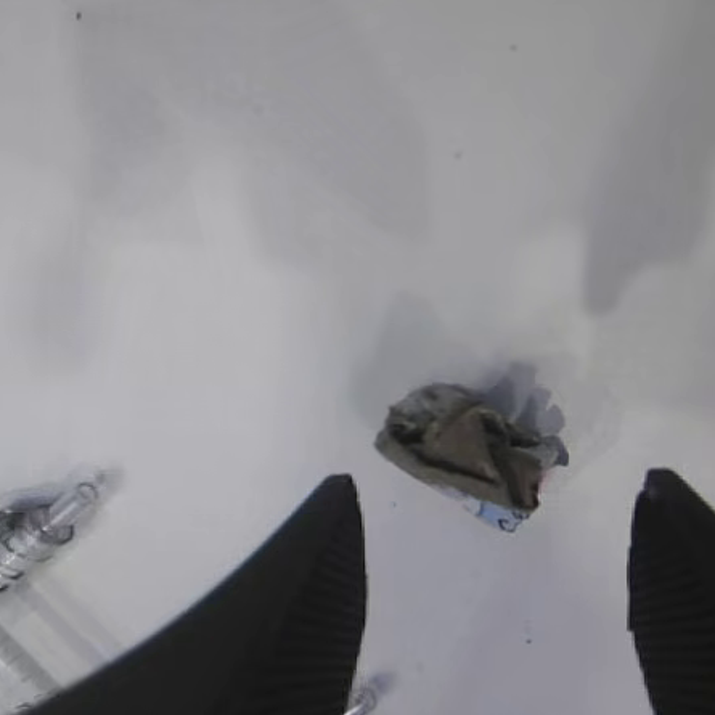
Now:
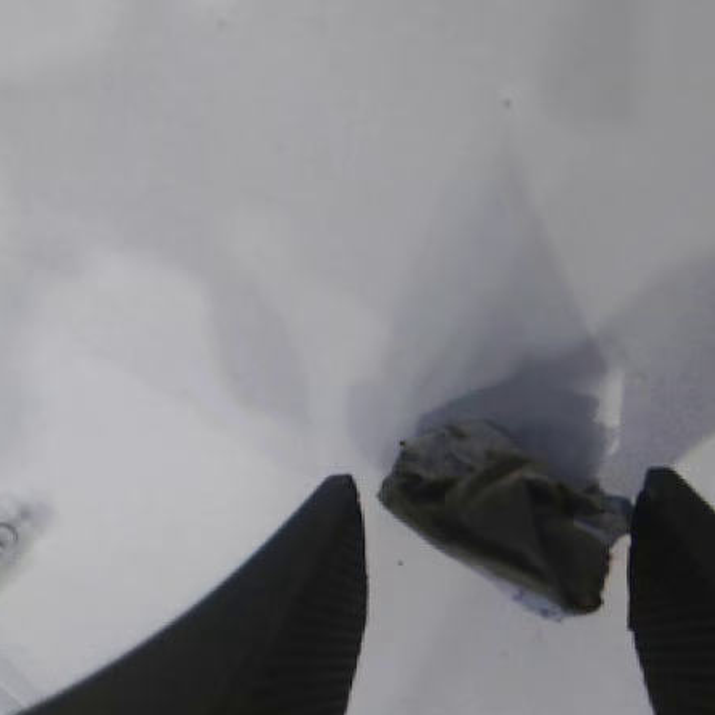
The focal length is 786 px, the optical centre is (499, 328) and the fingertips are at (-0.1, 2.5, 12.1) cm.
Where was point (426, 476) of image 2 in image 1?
[409, 425]
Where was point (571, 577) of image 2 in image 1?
[515, 485]
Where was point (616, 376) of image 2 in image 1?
[549, 348]
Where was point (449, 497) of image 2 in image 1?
[426, 436]
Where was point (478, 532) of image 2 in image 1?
[448, 459]
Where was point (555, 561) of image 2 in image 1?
[503, 474]
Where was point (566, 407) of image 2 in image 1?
[513, 374]
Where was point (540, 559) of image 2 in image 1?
[493, 471]
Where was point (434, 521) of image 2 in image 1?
[416, 456]
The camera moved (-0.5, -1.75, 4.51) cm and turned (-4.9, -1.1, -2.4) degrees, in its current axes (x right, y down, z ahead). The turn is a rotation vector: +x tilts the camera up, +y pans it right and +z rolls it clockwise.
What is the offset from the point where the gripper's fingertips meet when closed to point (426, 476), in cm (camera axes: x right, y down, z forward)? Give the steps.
Match in image 1: (409, 425)
Lens distortion: small
Corrected for the turn = (409, 425) rotated by (4.9, 1.1, 2.4) degrees = (422, 354)
Disparity in y = 354 − 476 = -122 px
Pixels from centre = 354 − 328 = 26 px
Depth = (focal length × move down − pixels from centre × move ahead) / disparity = (786 × (-1.75) − 26 × 4.51) / (-122) = (-1375.5 − 117.26) / (-122) = -1492.76 / (-122) = 12.2 cm
Right of the camera = (x − centre x) × depth / focal length = (426 − 499) × 12.2 / 786 = -1.1 cm
Down from the camera = (y − centre y) × depth / focal length = (476 − 328) × 12.2 / 786 = 2.3 cm
From the fingertips = (right, down, depth) − fingertips = (-1.1, 2.3, 12.2) − (-0.1, 2.5, 12.1) = (-1.0, -0.2, 0.1) cm
Between the fingers? yes
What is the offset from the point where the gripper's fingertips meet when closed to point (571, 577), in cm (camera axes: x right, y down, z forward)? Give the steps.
Match in image 1: (515, 485)
Lens distortion: small
Corrected for the turn = (515, 485) rotated by (4.9, 1.1, 2.4) degrees = (525, 417)
Disparity in y = 417 − 577 = -160 px
Pixels from centre = 417 − 328 = 89 px
Depth = (focal length × move down − pixels from centre × move ahead) / disparity = (786 × (-1.75) − 89 × 4.51) / (-160) = (-1375.5 − 401.39) / (-160) = -1776.89 / (-160) = 11.1 cm
Right of the camera = (x − centre x) × depth / focal length = (571 − 499) × 11.1 / 786 = 1.0 cm
Down from the camera = (y − centre y) × depth / focal length = (577 − 328) × 11.1 / 786 = 3.5 cm
From the fingertips = (right, down, depth) − fingertips = (1.0, 3.5, 11.1) − (-0.1, 2.5, 12.1) = (1.1, 1.0, -1.0) cm
Between the fingers? yes
